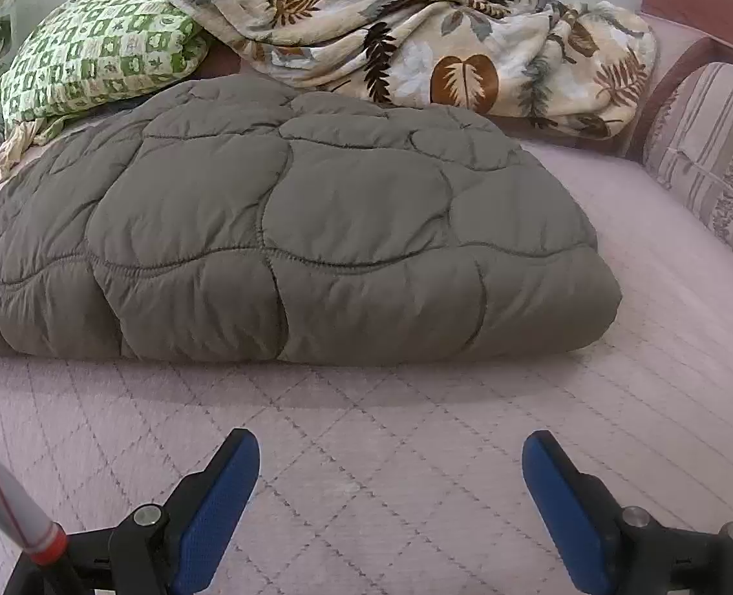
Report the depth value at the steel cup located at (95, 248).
Not in frame.
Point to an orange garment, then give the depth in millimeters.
Not in the image.
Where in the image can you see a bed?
(398, 526)
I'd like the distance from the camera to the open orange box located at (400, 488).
Not in frame.
